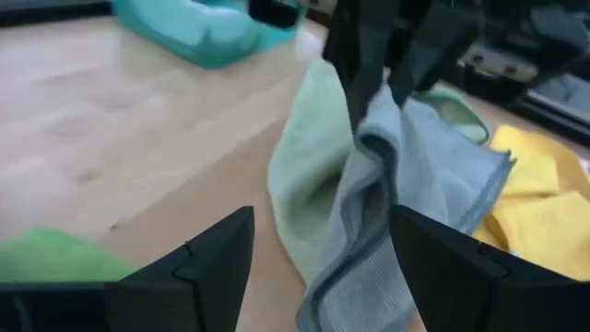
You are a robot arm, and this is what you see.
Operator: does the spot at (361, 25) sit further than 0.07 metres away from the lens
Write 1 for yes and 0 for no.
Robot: 1
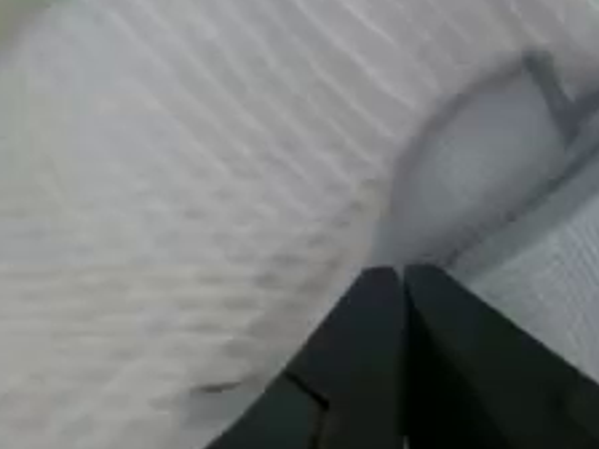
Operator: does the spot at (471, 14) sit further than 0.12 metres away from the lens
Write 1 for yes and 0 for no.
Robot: 1
